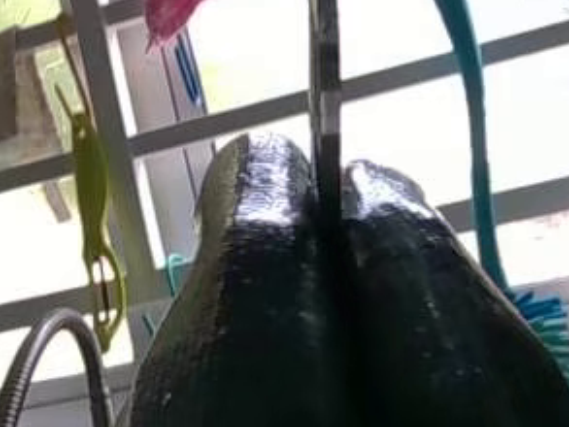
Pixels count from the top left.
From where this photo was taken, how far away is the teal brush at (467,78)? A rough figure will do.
The camera is 48 cm from the teal brush at (467,78).
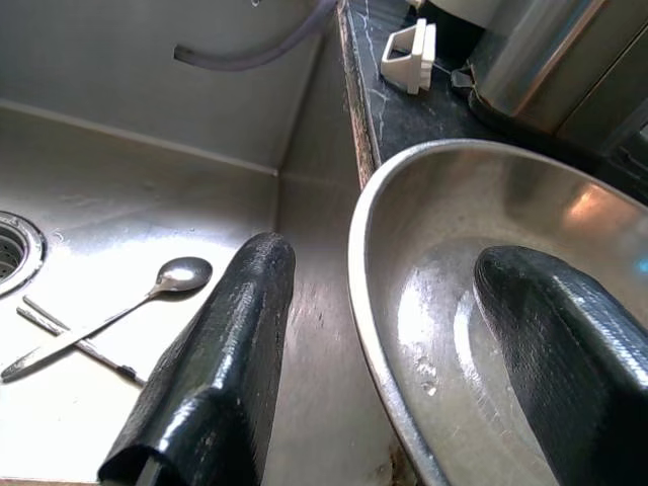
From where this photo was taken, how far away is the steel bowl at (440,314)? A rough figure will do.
The camera is 14 cm from the steel bowl at (440,314).
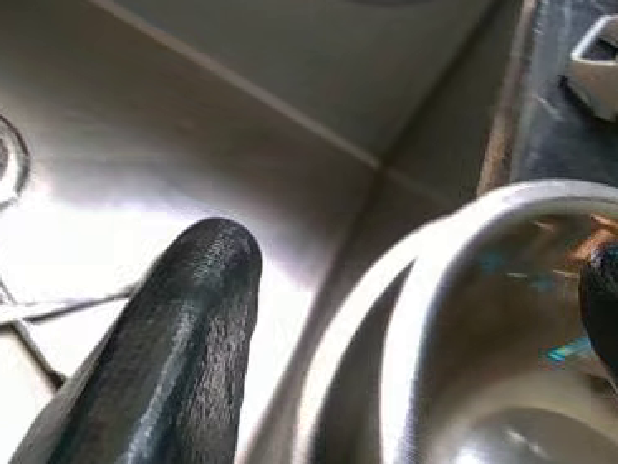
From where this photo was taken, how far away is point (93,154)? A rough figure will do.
The camera is 48 cm from point (93,154).
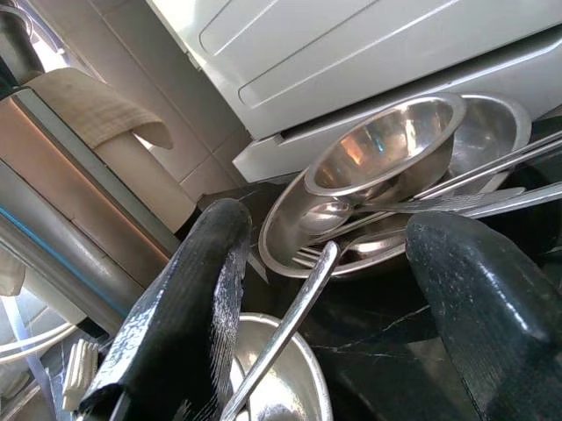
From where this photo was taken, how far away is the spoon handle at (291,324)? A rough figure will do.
The camera is 13 cm from the spoon handle at (291,324).
